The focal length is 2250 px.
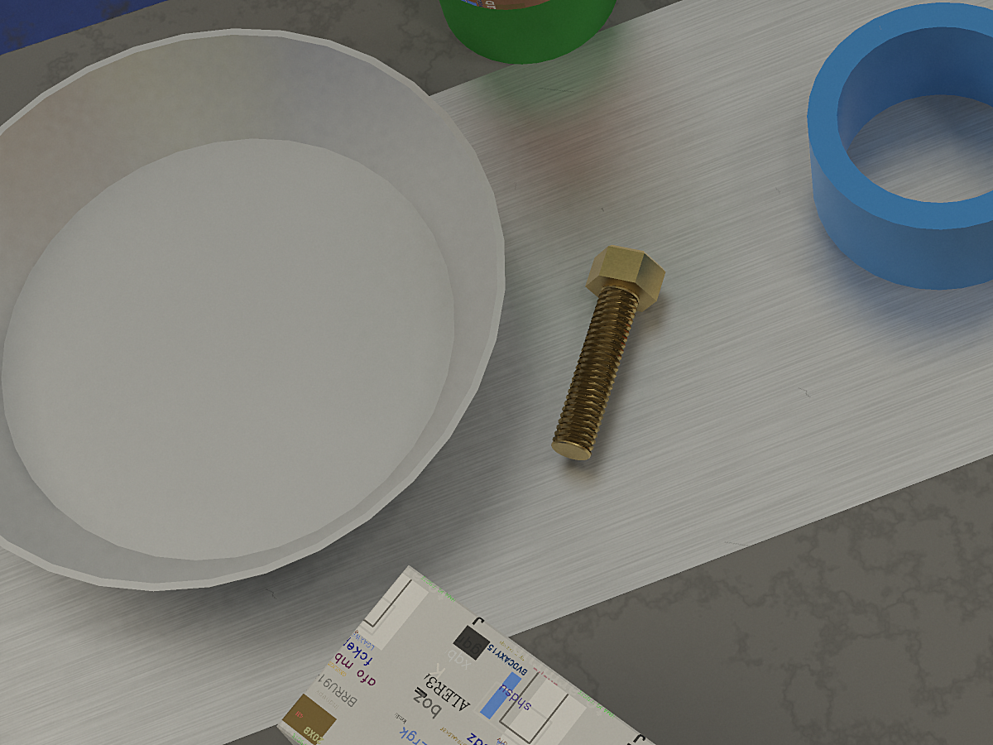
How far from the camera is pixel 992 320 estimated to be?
84.6cm

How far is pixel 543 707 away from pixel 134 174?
1.112 ft

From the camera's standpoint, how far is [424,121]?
2.889 feet

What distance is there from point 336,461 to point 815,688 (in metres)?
0.202

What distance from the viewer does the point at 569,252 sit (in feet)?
2.916

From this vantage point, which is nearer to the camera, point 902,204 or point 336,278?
point 902,204

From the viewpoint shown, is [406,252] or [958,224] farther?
[406,252]

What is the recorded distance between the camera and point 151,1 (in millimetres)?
1847

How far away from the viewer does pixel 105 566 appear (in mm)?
829

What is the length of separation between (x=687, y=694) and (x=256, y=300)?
0.238 m

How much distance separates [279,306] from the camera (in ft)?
2.939

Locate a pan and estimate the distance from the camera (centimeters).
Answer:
(232, 305), 90.0 centimeters

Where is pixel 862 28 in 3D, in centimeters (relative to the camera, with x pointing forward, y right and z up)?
(85.4, 13.9, 13.1)

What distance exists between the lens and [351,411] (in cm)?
87.0

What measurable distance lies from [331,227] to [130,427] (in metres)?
0.114

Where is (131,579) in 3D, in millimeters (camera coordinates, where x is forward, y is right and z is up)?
(814, -132, -75)

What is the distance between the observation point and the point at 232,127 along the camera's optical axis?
3.051 feet
